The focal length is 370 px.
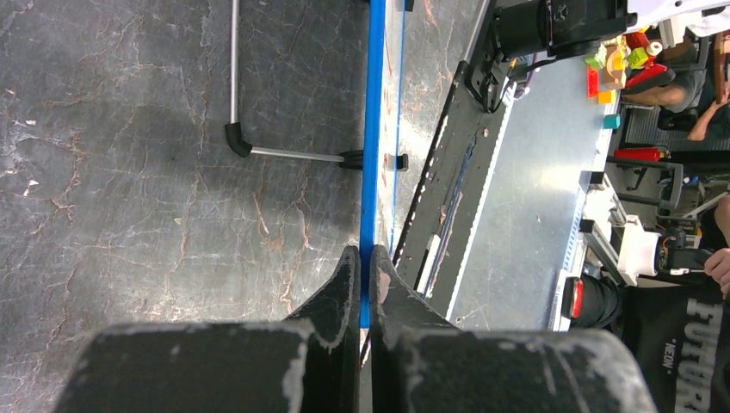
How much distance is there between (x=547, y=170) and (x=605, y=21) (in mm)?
295

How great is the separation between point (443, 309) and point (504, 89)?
310mm

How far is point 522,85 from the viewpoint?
54.9 cm

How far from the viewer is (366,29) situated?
13.44 inches

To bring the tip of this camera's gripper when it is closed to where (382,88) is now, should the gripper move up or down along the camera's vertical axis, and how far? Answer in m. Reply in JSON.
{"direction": "up", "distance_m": 0.064}

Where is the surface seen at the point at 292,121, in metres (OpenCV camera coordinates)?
(-0.063, -0.069, 0.297)

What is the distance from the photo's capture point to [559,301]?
702 millimetres

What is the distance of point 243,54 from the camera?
26.5cm

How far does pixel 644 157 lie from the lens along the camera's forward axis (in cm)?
313.9

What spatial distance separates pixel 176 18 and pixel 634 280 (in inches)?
43.74

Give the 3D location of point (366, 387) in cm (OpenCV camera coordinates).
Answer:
(-0.1, 4.4, 9.0)

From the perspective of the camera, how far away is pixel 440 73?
16.62 inches

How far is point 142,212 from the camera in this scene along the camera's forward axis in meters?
0.229

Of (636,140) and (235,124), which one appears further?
(636,140)

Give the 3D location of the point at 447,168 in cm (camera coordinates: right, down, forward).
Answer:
(9.1, -4.7, 44.4)

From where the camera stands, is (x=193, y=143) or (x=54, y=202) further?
(x=193, y=143)

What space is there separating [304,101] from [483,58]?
0.883ft

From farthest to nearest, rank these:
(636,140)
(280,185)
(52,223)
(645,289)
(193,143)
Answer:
(636,140), (645,289), (280,185), (193,143), (52,223)

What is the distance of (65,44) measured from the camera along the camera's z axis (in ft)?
0.652

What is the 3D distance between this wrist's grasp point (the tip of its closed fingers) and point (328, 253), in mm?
187

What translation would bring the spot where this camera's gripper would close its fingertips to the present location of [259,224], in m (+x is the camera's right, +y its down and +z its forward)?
(-0.083, -0.006, 0.135)

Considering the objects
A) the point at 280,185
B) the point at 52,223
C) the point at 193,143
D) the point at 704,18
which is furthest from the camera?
the point at 704,18

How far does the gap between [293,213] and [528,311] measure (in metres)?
0.499

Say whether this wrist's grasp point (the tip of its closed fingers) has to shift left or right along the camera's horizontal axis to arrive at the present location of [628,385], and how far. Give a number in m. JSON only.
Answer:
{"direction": "right", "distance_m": 0.023}

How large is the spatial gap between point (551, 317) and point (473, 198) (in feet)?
1.228

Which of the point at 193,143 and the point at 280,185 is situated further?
the point at 280,185

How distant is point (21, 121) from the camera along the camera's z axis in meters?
0.189
